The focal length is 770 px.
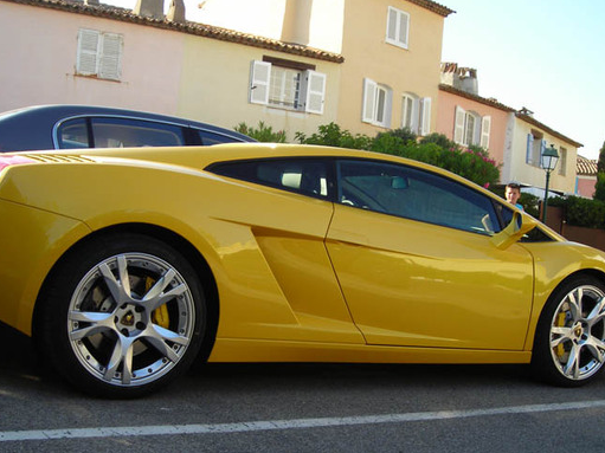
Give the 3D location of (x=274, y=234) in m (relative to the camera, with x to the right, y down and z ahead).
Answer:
(-0.14, 0.04, 3.93)

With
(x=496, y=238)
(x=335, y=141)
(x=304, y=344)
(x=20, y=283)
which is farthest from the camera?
(x=335, y=141)

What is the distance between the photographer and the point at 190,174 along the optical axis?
12.5 feet

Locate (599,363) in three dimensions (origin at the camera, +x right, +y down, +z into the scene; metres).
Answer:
(1.96, 0.91, 5.12)

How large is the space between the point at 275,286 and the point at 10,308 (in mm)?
1262

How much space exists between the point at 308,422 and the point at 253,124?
21475 millimetres

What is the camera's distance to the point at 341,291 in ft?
13.3

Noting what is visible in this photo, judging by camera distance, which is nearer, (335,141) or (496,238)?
(496,238)

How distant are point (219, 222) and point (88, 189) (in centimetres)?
65

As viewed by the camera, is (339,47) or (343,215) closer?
(343,215)

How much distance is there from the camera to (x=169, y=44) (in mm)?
22898

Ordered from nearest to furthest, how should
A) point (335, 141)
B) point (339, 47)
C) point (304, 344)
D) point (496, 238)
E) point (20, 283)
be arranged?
point (20, 283) → point (304, 344) → point (496, 238) → point (335, 141) → point (339, 47)

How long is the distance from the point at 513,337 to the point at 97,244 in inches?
102

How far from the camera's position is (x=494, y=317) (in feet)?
15.1

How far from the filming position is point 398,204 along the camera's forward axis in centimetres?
444

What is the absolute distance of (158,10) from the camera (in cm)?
2513

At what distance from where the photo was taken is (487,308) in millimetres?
4567

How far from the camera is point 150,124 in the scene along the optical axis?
5.95m

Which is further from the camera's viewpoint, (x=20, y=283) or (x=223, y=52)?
(x=223, y=52)

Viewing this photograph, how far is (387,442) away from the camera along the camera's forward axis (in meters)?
3.47

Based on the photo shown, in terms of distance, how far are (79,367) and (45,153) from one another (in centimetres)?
114

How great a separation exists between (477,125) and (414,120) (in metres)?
5.66

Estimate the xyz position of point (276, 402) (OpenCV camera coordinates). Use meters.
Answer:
(-0.13, 0.90, 3.94)
